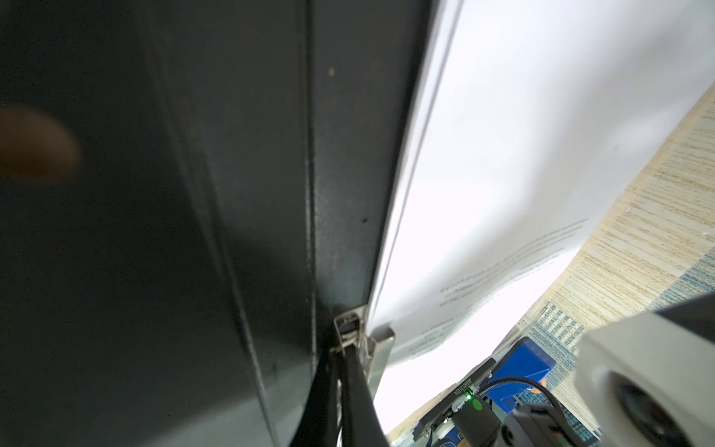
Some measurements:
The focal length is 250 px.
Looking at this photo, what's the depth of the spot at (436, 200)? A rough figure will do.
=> That's 0.07 metres.
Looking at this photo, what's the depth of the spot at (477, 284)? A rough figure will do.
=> That's 0.13 metres.
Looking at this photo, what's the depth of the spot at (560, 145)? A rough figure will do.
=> That's 0.08 metres.
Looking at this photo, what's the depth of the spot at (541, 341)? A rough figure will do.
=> That's 0.59 metres.
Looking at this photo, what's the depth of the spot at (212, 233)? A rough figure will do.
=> That's 0.04 metres.
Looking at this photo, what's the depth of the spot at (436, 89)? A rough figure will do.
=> That's 0.05 metres.
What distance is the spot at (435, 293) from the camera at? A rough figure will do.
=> 0.11 metres.
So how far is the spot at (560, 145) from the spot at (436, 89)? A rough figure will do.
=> Roughly 0.06 metres in a straight line.
